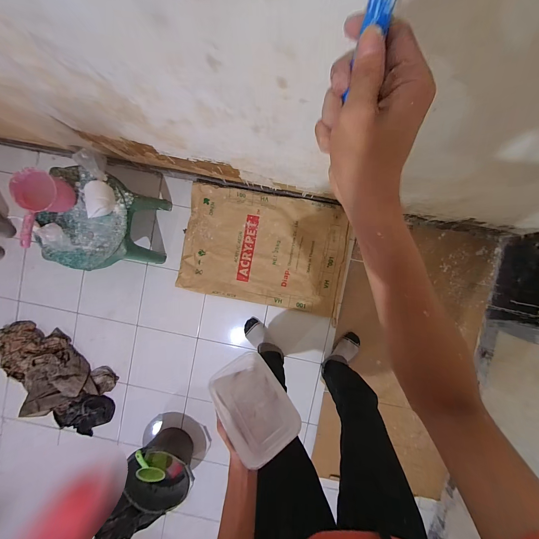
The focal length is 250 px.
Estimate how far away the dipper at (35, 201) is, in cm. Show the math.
Edges: (27, 168), (26, 248)
Real size ≈ 27.5 cm
Size in pixels = √((27 − 26)² + (248 − 168)²) = 80 px
Depth = focal length × real size / size in pixels = 250 × 27.5 / 80 = 85.9 cm
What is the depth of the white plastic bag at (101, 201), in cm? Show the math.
Edges: (98, 179), (98, 217)
Real size ≈ 13.4 cm
Size in pixels = 217 − 179 = 38 px
Depth = focal length × real size / size in pixels = 250 × 13.4 / 38 = 88.2 cm
